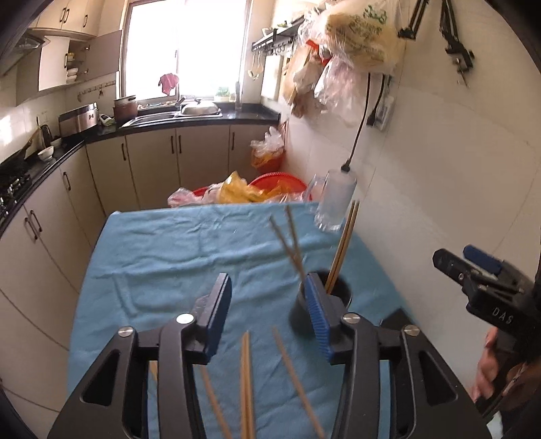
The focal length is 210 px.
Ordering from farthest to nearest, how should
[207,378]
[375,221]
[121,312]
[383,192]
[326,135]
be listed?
[326,135] > [375,221] > [383,192] > [121,312] > [207,378]

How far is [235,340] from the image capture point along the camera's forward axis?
0.297 m

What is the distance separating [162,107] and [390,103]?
5.619ft

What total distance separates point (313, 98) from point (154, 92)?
1.467m

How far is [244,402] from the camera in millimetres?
214

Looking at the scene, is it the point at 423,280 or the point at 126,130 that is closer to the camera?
the point at 423,280

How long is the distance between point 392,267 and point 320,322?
0.599 m

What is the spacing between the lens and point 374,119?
53.5 centimetres

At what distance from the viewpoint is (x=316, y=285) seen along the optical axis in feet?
0.375

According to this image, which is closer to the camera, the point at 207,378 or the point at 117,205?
the point at 207,378

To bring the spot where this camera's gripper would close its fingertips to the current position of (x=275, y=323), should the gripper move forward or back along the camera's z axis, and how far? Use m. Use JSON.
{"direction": "forward", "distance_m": 0.202}

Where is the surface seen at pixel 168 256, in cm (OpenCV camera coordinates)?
(-21.7, 6.8, 41.0)

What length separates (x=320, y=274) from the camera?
1.020ft

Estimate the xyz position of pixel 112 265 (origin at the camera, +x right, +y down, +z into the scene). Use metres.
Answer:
(-0.342, 0.089, 0.356)

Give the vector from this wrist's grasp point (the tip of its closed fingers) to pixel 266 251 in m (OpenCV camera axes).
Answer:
(-0.006, 0.023, 0.332)

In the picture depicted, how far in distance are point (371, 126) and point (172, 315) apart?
0.729 m

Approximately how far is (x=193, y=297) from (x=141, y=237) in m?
0.219

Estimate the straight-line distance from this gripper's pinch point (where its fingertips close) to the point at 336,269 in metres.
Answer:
0.202

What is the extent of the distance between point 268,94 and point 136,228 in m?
1.391

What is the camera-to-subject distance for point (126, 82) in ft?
3.939

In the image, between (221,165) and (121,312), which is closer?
(121,312)

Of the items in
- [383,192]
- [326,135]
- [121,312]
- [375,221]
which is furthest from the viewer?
[326,135]

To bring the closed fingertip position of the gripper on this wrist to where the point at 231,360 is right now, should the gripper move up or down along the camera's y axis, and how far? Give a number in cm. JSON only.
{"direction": "down", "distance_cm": 17.5}

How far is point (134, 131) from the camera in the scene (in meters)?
1.061

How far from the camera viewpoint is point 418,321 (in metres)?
0.440

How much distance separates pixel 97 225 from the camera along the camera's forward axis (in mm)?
1217

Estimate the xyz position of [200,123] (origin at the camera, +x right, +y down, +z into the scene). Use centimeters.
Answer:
(-44.5, -66.4, 119.0)
